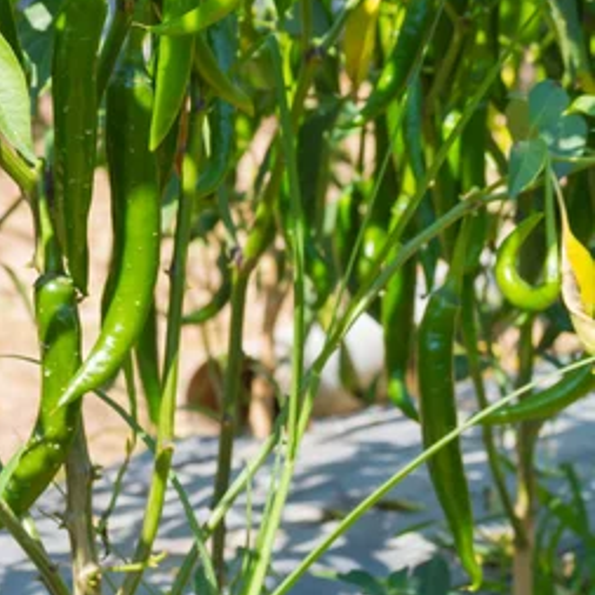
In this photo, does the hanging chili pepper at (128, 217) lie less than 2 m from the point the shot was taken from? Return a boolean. true
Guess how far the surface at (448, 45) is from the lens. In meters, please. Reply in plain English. Looking through the camera, the surface at (448, 45) is about 1.330 m away.
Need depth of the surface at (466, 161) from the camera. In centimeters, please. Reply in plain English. In camera coordinates, the surface at (466, 161) has a depth of 130.0 cm.
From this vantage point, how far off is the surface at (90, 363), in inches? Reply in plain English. The estimated depth of the surface at (90, 363) from the camera is 41.0 in.
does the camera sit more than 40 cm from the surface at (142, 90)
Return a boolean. true
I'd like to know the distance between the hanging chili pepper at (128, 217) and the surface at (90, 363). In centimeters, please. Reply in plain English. The vector from the hanging chili pepper at (128, 217) to the surface at (90, 363) has a length of 5.9 cm.
